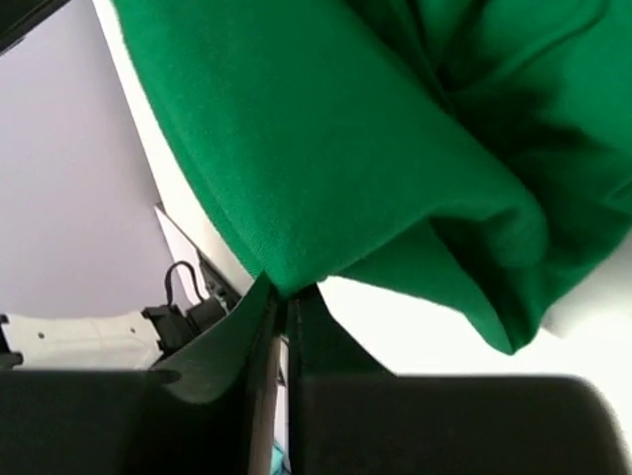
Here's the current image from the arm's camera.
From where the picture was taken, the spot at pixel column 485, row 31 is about 0.191 m away.
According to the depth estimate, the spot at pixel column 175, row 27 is 0.156 m from the camera.
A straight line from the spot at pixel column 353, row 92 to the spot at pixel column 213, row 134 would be 0.045 m long.
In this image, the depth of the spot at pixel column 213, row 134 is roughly 0.145 m.
